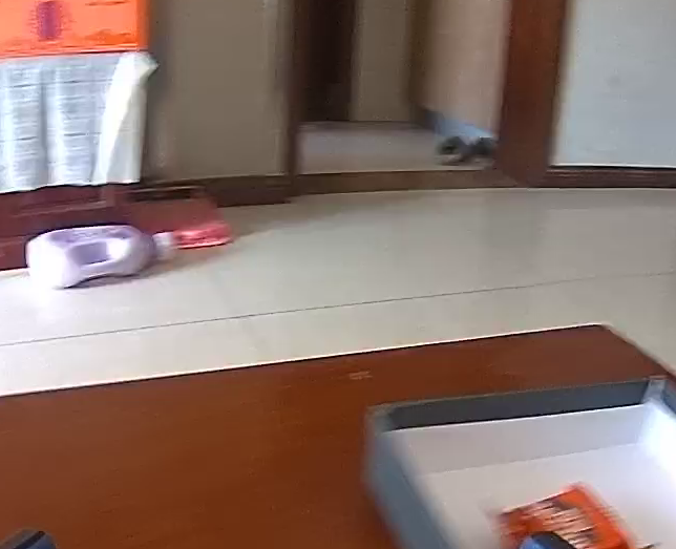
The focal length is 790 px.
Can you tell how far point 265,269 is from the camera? 1.90 m.
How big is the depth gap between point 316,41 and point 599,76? 0.88 m.
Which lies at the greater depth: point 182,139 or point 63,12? Point 182,139.
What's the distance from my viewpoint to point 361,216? 2.37 m.
